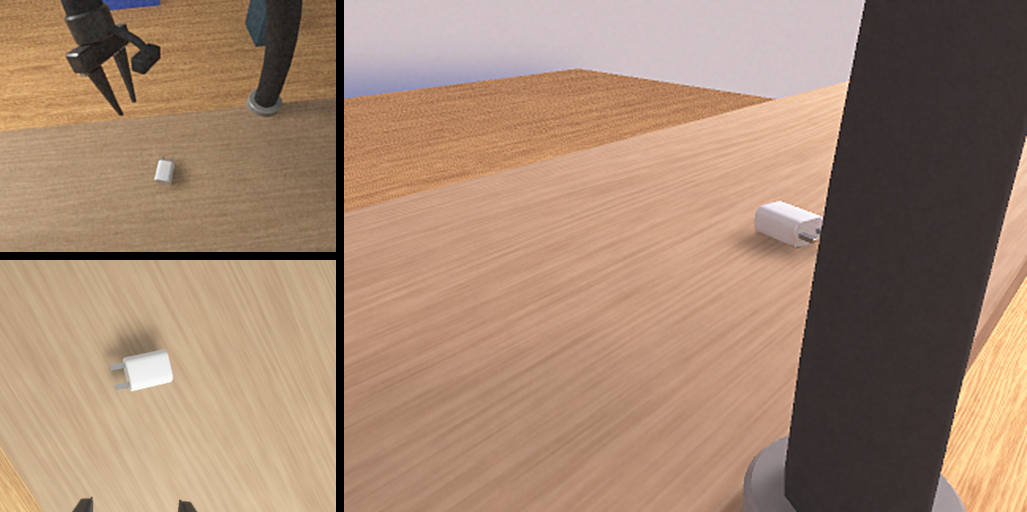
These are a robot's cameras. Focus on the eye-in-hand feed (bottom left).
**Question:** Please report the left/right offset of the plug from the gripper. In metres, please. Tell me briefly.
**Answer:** Probably 0.010 meters to the right.

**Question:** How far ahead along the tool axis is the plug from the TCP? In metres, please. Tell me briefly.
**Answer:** Something like 0.158 meters.

